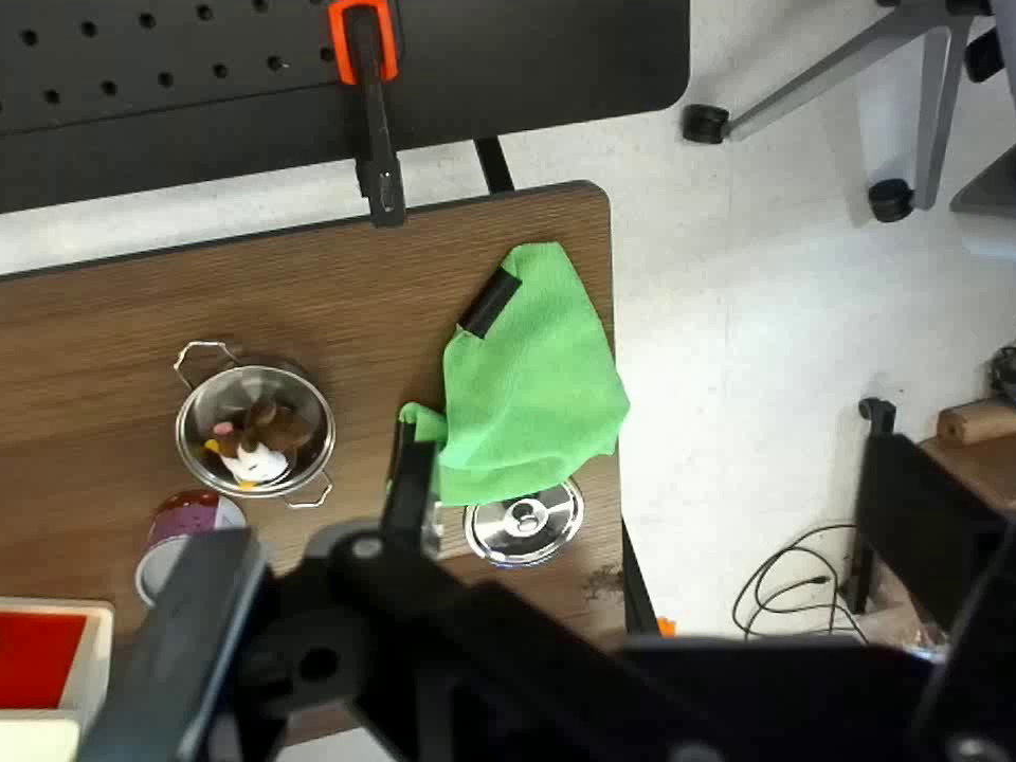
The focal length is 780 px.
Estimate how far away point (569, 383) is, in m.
0.541
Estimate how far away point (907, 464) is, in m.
0.137
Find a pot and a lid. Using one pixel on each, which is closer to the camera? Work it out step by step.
Pot: pixel (215, 401), depth ≈ 50.6 cm
Lid: pixel (525, 523), depth ≈ 61.2 cm
Depths: 50.6 < 61.2
Closer: pot
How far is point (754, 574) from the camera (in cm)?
178.5
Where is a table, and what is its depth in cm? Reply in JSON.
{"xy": [3, 423], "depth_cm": 49.5}
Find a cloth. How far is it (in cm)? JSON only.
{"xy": [538, 385], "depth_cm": 53.1}
